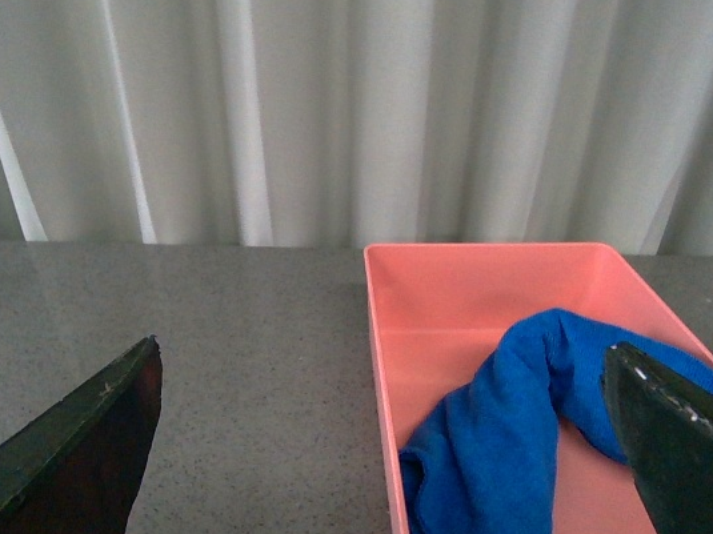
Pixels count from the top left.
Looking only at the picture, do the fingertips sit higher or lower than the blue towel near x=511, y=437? higher
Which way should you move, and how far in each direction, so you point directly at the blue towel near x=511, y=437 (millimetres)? 113 right; 223 down
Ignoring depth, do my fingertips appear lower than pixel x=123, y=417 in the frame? no
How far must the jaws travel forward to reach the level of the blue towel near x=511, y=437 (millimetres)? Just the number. 162
